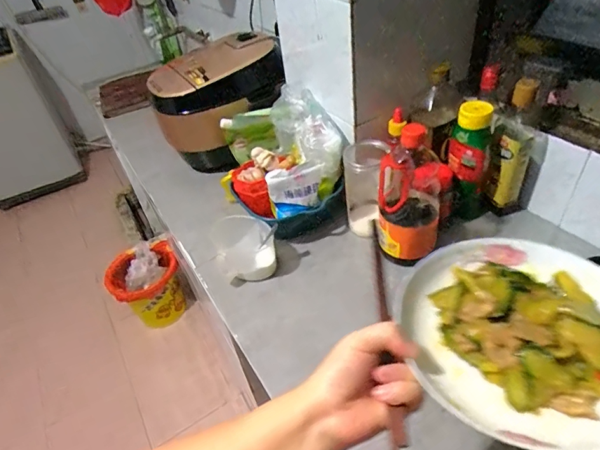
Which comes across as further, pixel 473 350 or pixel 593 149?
pixel 593 149

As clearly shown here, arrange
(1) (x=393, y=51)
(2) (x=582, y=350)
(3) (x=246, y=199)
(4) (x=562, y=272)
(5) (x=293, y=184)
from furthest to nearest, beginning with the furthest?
(3) (x=246, y=199) → (5) (x=293, y=184) → (1) (x=393, y=51) → (4) (x=562, y=272) → (2) (x=582, y=350)

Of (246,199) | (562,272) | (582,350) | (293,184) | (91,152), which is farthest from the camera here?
(91,152)

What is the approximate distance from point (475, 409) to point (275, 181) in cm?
49.0

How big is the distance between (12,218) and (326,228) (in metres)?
1.914

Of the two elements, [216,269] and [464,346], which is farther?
[216,269]

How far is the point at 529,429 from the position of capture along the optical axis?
0.977 ft

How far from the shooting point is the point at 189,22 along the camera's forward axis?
1.534 metres

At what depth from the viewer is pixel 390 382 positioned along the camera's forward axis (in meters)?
0.323

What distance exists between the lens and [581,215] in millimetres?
688

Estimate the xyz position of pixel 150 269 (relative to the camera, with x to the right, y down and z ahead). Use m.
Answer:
(-0.555, 0.167, 1.513)

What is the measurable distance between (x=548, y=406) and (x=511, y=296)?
0.297ft

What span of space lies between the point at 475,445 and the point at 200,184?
2.407 feet

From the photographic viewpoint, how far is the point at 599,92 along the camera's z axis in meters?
0.625

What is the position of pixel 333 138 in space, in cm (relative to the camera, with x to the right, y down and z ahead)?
(5.9, -15.2, 72.0)

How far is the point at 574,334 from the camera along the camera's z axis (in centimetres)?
31.7

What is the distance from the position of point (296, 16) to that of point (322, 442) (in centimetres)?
69.9

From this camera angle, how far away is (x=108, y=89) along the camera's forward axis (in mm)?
1345

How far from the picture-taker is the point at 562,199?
703 millimetres

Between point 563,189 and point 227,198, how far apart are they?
2.145ft

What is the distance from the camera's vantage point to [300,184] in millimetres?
736

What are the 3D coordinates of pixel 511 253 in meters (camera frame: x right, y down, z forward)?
(0.206, 0.028, 0.395)

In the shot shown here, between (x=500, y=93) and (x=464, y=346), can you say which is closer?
(x=464, y=346)
